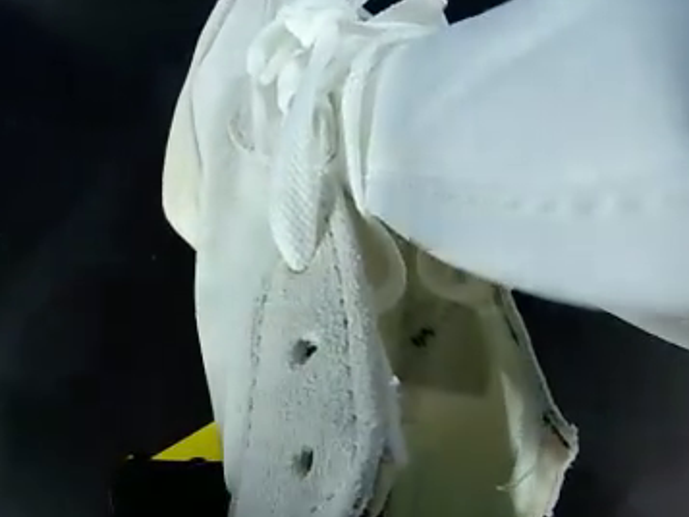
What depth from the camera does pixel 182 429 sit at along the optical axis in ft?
0.66

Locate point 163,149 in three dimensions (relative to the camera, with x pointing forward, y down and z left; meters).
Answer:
(0.205, -0.062, 0.099)

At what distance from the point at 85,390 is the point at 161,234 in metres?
0.10

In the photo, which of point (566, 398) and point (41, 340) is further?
point (566, 398)

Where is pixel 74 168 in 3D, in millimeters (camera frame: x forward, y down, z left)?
(197, -55, 156)

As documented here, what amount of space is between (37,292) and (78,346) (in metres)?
0.04

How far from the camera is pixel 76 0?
0.656 feet

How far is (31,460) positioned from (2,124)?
23.2 centimetres

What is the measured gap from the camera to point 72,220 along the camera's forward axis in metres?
0.20

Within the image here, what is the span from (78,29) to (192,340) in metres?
0.22

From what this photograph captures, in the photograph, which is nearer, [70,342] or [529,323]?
[70,342]

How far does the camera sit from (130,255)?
0.659ft

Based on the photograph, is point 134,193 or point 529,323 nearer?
point 134,193

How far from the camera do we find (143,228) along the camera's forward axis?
0.20m

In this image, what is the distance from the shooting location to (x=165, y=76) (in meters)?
0.21

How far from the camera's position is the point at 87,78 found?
200mm

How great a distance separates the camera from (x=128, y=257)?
0.20 meters

